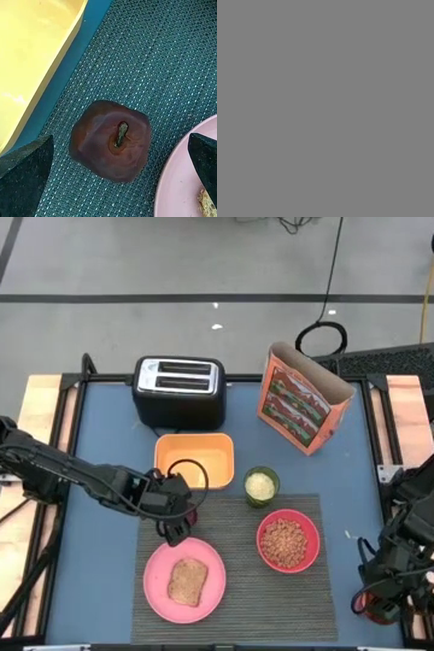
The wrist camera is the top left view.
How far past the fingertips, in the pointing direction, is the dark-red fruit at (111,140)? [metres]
0.021
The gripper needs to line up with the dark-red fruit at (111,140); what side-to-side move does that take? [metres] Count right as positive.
-0.007
